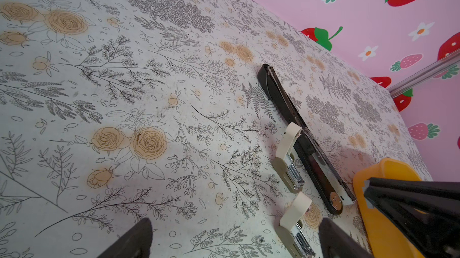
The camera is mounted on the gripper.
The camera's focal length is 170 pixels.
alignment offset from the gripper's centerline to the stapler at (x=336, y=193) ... Right 17.9 cm, down 14.4 cm
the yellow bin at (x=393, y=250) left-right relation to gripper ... Right
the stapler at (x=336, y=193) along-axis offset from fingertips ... 15.9 cm
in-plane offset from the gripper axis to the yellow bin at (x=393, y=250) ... Right 25.0 cm, down 19.2 cm
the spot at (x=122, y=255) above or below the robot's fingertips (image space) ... Below
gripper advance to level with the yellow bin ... 9.5 cm
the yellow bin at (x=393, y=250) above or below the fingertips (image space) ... Below
